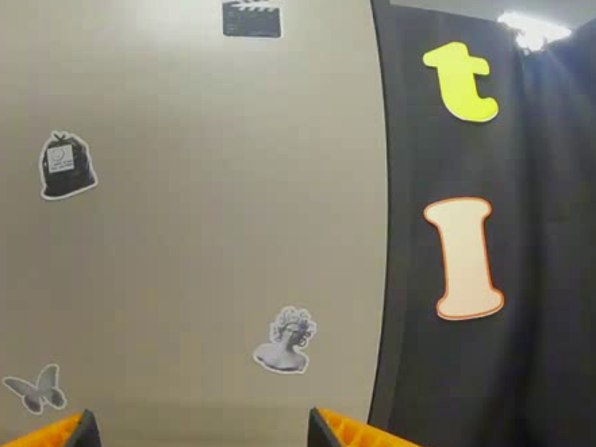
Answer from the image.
the tall pale-grey cabinet door at pixel 147,241 z distance from camera: 10 inches
estimated depth of the spot at pixel 279,358: 11 inches
viewer distance to the spot at pixel 115,204: 10 inches
camera range to the spot at pixel 181,139: 11 inches
real distance the spot at pixel 115,204 to the spot at pixel 335,122: 6 inches
